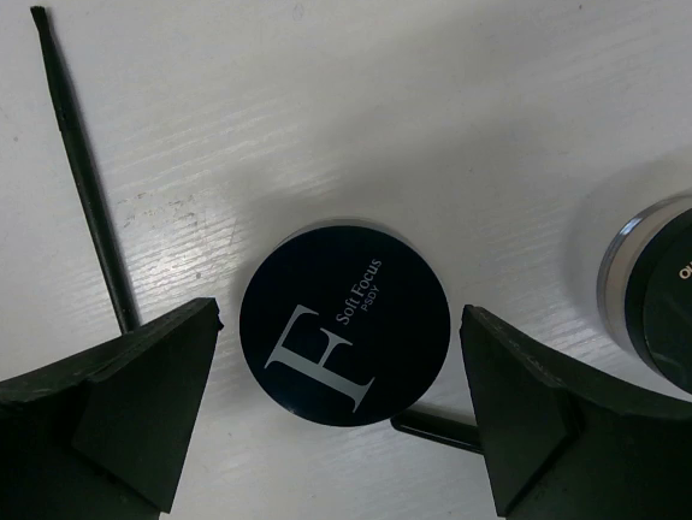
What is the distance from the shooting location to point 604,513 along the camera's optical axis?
66 mm

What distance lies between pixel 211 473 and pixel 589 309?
15.2cm

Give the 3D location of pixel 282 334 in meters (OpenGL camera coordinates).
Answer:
(-0.019, -0.022, -0.142)

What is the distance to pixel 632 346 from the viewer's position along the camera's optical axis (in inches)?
5.85

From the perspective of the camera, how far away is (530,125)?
0.153 meters

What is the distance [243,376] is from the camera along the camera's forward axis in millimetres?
172

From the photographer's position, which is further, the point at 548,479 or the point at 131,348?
the point at 131,348

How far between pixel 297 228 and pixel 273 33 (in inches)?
2.48

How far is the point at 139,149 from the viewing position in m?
0.159

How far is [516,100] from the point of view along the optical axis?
0.152 meters

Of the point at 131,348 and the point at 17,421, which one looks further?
the point at 131,348

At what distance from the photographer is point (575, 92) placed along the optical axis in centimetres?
15.0

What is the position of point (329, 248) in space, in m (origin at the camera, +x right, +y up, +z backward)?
(-0.005, 0.003, -0.137)

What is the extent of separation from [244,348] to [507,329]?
3.00 inches

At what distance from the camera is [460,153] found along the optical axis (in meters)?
0.155

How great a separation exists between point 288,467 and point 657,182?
16.5cm

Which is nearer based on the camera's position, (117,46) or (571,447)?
(571,447)

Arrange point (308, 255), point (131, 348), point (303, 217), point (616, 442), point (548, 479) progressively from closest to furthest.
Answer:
point (616, 442), point (548, 479), point (131, 348), point (308, 255), point (303, 217)

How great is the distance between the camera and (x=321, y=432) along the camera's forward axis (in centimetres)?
17.5

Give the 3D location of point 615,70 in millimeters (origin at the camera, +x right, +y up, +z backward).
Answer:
(86, 61, -149)

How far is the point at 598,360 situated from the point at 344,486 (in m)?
0.105

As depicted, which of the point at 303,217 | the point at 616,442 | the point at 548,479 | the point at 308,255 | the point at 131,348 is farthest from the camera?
the point at 303,217

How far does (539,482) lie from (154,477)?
0.268ft
